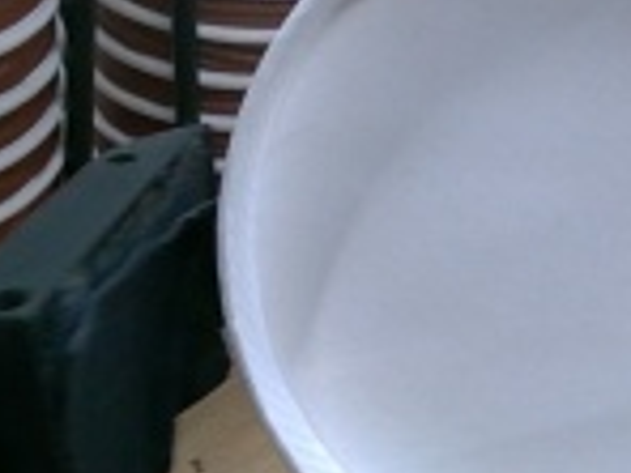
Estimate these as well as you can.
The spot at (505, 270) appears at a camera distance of 84 mm.
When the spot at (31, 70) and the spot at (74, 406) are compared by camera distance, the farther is the spot at (31, 70).
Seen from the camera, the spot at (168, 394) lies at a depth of 93 mm.
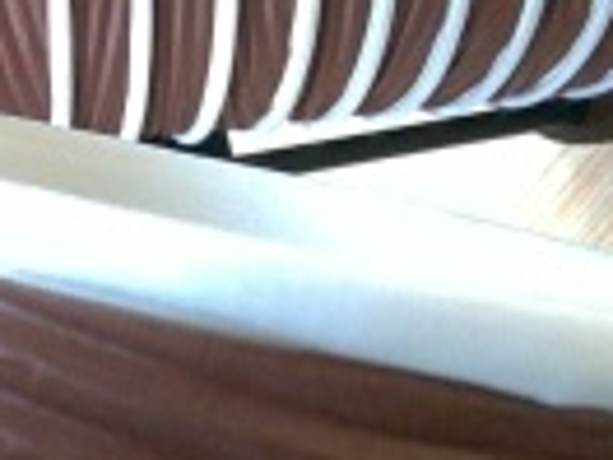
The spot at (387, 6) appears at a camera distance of 186 mm.
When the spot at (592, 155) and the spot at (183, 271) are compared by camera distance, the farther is the spot at (592, 155).
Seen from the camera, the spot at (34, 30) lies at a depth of 166 mm.
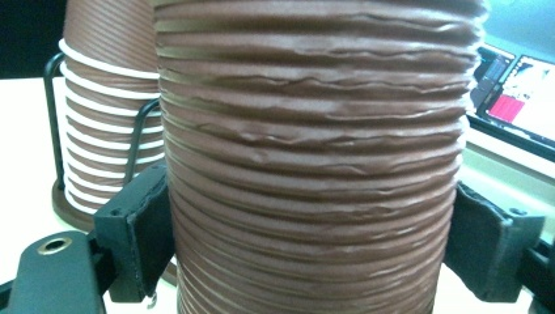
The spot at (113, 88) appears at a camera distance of 195 mm.
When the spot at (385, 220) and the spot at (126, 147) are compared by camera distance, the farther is the spot at (126, 147).
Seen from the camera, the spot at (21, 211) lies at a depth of 238 mm.
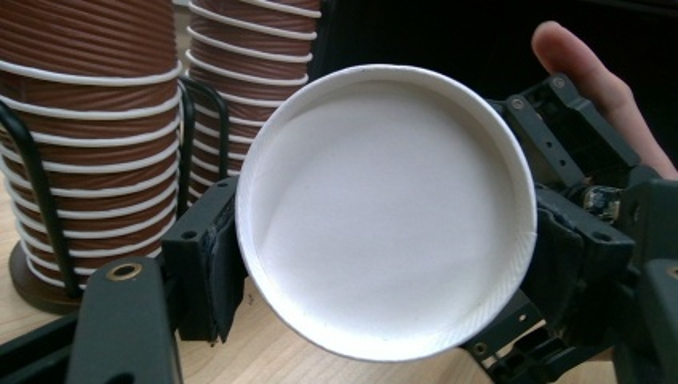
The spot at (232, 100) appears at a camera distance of 230 mm.
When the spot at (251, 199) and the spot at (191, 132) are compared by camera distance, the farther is the spot at (191, 132).
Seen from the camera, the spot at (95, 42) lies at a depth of 147 mm.
